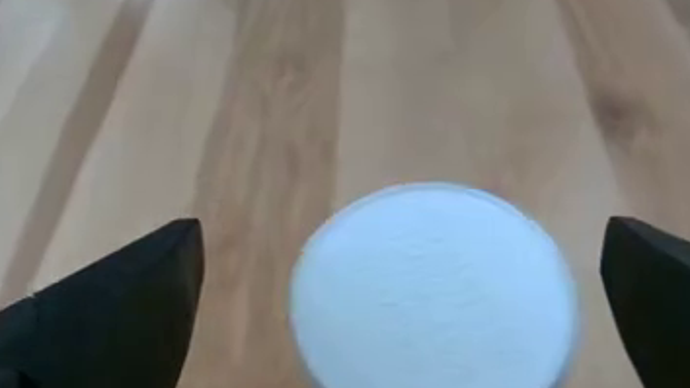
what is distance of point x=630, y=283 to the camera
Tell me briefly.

From the viewpoint of this photo, point x=630, y=283 is 0.098 m away.

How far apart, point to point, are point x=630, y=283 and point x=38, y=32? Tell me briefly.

The straight-line distance between point x=630, y=283 and point x=38, y=32 is 0.279 m.

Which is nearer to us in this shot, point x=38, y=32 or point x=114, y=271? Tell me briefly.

Comparing point x=38, y=32 with point x=114, y=271, the nearer to the camera is point x=114, y=271.

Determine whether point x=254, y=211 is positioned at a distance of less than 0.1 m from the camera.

No

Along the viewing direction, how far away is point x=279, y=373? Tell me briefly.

The range from the camera to point x=279, y=373 is 0.167 m.

